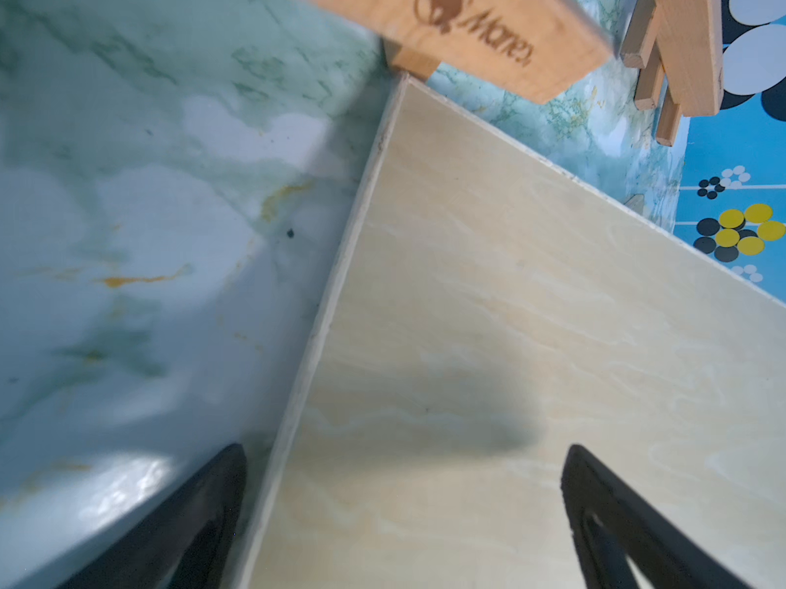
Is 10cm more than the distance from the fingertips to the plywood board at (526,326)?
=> yes
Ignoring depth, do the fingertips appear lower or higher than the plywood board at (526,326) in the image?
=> lower
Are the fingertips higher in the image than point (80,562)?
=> yes
